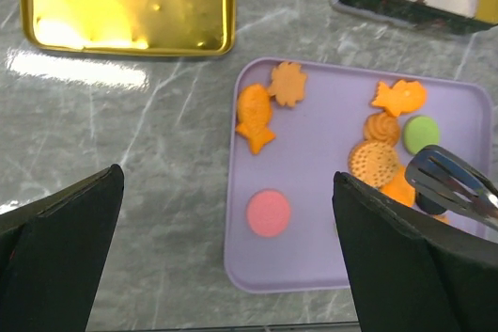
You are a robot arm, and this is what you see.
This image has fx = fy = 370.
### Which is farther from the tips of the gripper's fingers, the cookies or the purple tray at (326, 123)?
the purple tray

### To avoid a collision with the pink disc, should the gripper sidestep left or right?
left

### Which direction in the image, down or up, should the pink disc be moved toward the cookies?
up

